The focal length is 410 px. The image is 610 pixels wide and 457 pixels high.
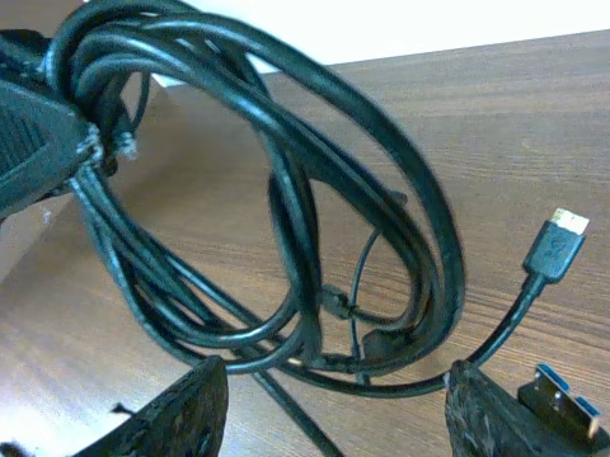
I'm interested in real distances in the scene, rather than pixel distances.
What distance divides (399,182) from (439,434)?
0.290 metres

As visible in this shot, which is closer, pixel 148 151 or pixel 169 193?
pixel 169 193

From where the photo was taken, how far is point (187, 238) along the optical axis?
2.160ft

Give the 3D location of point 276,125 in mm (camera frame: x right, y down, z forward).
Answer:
(-6, -23, 93)

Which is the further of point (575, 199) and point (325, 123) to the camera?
point (325, 123)

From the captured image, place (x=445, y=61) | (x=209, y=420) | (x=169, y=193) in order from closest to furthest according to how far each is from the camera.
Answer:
(x=209, y=420) < (x=445, y=61) < (x=169, y=193)

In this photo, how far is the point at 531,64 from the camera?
0.514 metres

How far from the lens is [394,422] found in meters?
0.355

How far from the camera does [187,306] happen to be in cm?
17.1

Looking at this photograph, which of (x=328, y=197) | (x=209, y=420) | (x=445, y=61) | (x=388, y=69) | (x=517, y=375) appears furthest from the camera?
(x=388, y=69)

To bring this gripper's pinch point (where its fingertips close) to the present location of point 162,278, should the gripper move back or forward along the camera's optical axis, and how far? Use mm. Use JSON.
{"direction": "forward", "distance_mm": 74}

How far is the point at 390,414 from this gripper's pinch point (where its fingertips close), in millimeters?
304

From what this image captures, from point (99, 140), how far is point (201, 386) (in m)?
0.093

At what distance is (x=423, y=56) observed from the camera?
2.076 ft

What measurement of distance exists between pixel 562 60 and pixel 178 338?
0.557m

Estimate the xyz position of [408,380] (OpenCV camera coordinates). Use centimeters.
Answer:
(9.5, 13.8, 36.8)

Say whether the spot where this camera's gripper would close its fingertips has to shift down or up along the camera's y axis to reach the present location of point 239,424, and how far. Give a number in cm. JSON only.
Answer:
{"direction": "down", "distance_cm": 16.7}

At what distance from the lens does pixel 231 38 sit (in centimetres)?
9.5

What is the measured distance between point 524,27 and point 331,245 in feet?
1.305

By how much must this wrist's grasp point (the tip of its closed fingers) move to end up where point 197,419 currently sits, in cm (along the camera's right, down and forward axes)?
(-2.7, 0.0, -1.7)

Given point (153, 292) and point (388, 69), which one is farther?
point (388, 69)

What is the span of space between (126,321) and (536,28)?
70.2cm

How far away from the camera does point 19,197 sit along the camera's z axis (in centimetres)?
15.4

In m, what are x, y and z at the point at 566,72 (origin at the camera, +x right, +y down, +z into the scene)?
(0.321, -0.192, 0.479)

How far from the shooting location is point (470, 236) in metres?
0.419

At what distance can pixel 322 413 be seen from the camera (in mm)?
392

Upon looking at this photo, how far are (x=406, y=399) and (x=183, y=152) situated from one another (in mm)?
642
